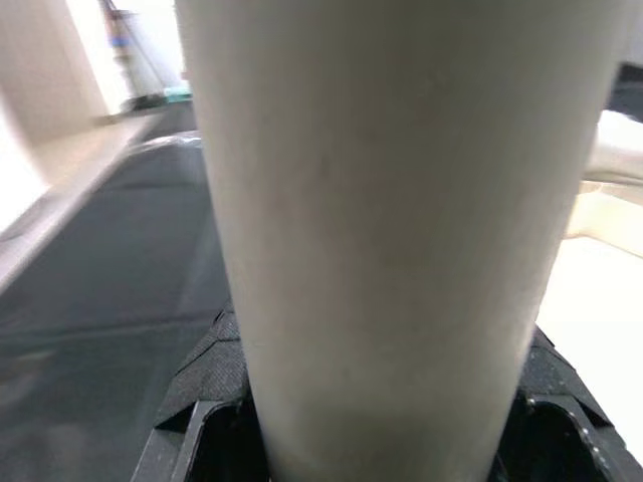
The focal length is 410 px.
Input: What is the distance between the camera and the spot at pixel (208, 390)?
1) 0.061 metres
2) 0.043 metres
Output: 1
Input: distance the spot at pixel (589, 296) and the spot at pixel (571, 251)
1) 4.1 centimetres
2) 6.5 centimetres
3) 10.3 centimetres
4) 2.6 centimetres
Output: 1
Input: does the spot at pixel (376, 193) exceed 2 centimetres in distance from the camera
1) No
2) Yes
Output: 2
